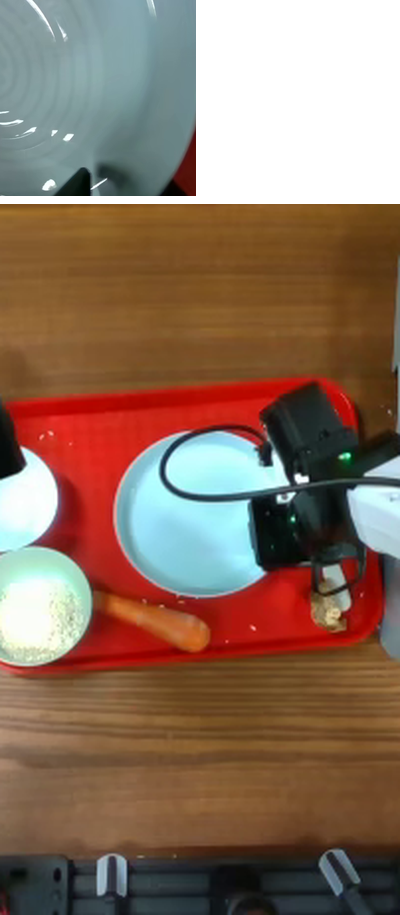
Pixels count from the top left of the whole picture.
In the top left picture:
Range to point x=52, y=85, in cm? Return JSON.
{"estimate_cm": 9.6}
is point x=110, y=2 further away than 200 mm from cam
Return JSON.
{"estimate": false}
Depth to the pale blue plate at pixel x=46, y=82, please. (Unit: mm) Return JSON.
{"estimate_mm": 96}
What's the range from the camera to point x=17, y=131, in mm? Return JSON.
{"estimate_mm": 110}
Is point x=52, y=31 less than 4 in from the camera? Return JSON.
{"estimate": true}
